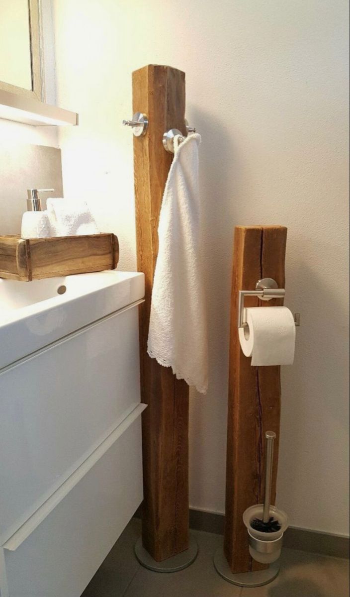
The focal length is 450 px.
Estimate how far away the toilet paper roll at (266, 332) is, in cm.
103.7
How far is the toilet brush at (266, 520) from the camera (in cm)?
116.9
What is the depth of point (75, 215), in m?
1.137
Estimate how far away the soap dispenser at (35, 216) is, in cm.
107.6
